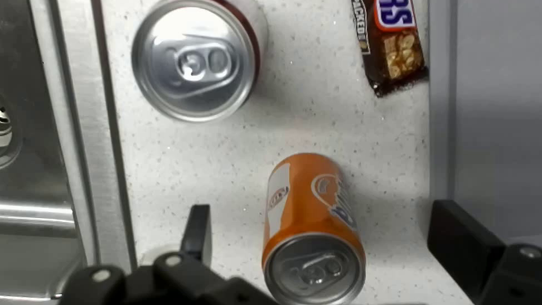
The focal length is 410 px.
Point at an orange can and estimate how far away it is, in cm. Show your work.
Position in the image: (313, 199)
Opposite edges: (264, 238), (354, 222)
Apparent span = sqrt((354 - 264)^2 + (238 - 222)^2) = 91 px
Real span: about 5.0 cm
Depth = focal length * real span / apparent span = 410 * 5.0 / 91 = 22.5 cm
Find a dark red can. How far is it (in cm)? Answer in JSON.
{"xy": [196, 57], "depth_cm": 17.4}
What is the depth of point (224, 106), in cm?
18.2
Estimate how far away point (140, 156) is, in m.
0.31
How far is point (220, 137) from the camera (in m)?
0.30
